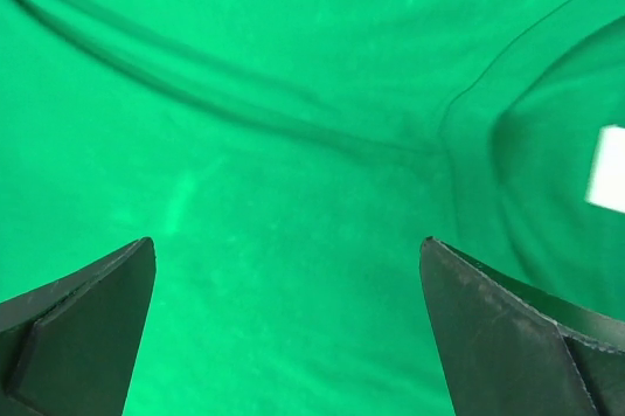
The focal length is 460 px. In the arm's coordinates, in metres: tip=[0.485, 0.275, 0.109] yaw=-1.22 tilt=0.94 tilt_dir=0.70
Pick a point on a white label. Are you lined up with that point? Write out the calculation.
White label: pixel (623, 179)
Spot straight below the gripper: (361, 225)
Error right in the picture: about 0.107 m
Error up in the picture: about 0.023 m
Picture right, in the arm's axes = (cos(yaw), sin(yaw)) = (cos(-1.22), sin(-1.22)) = (0.344, -0.939)
Picture up, in the arm's axes = (-sin(yaw), cos(yaw)) = (0.939, 0.344)
Move = error right * picture right + error up * picture up = 0.107 * (0.344, -0.939) + 0.023 * (0.939, 0.344) = (0.058, -0.093) m
Target = tip + move = (0.485, 0.275) + (0.058, -0.093) = (0.543, 0.182) m
Distance to move = sqrt(0.058^2 + (-0.093)^2) = 0.110 m
Lined up (within 0.02 m)? 0.110 >= 0.02, so no
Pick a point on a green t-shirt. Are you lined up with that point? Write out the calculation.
Green t-shirt: pixel (290, 91)
Spot straight below the gripper: (361, 225)
Error right in the picture: about -0.037 m
Error up in the picture: about 0.068 m
Picture right, in the arm's axes = (cos(yaw), sin(yaw)) = (cos(-1.22), sin(-1.22)) = (0.344, -0.939)
Picture up, in the arm's axes = (-sin(yaw), cos(yaw)) = (0.939, 0.344)
Move = error right * picture right + error up * picture up = -0.037 * (0.344, -0.939) + 0.068 * (0.939, 0.344) = (0.051, 0.058) m
Target = tip + move = (0.485, 0.275) + (0.051, 0.058) = (0.536, 0.333) m
Distance to move = sqrt(0.051^2 + 0.058^2) = 0.077 m
Lined up (within 0.02 m)? 0.077 >= 0.02, so no
